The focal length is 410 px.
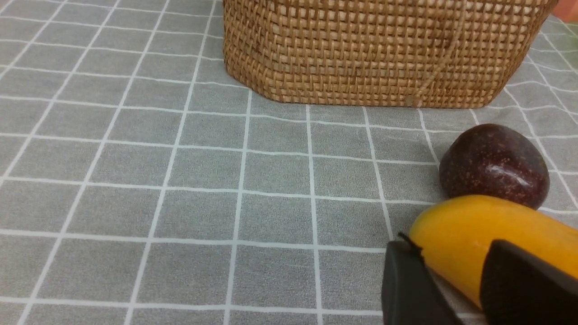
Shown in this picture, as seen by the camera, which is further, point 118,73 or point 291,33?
point 118,73

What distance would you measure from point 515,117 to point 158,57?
317 mm

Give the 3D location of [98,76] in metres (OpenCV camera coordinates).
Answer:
(-0.157, -0.074, 0.333)

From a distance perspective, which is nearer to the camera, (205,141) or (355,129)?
(205,141)

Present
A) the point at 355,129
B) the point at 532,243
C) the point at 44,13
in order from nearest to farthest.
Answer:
1. the point at 532,243
2. the point at 355,129
3. the point at 44,13

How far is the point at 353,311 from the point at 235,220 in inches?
3.35

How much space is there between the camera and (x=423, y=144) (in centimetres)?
31.7

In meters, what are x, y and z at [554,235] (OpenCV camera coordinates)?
(0.122, 0.031, 0.190)

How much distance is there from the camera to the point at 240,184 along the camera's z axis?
267mm

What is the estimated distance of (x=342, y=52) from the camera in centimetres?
30.3

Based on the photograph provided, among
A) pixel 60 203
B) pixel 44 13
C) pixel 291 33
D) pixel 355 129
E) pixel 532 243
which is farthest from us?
pixel 44 13

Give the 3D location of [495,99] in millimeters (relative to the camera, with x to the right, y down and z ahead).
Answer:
(186, -63, 374)

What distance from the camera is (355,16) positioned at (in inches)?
11.20

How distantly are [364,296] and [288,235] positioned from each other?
55 millimetres

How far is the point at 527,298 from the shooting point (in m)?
0.10

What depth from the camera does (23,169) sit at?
10.07 inches

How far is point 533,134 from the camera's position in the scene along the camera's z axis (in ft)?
1.12

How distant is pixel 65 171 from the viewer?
0.848 ft

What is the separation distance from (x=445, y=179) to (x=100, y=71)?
0.918ft

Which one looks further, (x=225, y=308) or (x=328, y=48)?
(x=328, y=48)

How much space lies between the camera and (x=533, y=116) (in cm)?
36.1

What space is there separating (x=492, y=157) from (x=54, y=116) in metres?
0.29

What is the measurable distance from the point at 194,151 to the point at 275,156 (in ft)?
0.18
